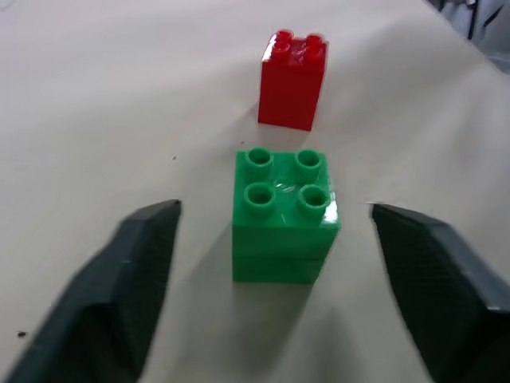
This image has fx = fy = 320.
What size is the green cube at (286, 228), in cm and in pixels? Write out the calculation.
Real size ≈ 4.7 cm
Edge pixels: (285, 281), (288, 152)
Size in pixels = √((288 - 285)² + (281 - 152)²) = 129 px
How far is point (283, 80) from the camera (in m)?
0.17
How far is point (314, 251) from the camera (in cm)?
10.2
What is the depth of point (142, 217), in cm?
7.9
